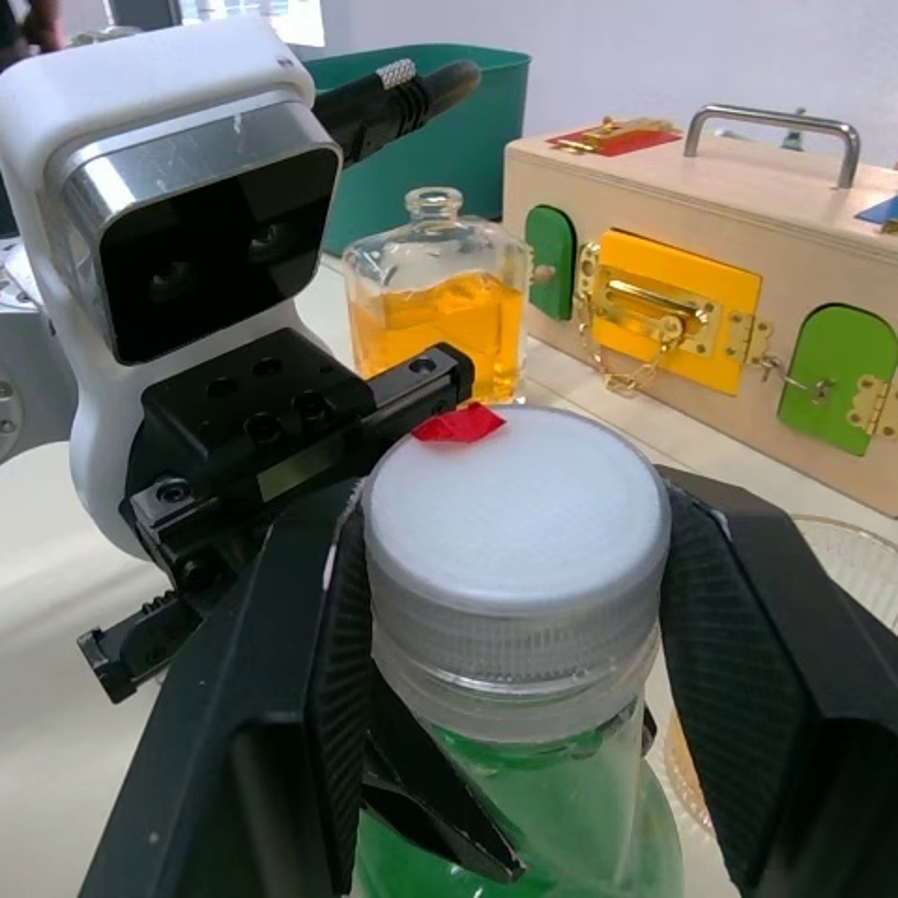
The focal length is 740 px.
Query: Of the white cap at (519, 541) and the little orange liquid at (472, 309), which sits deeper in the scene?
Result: the little orange liquid
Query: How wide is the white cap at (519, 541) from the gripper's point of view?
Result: Approximately 0.033 m.
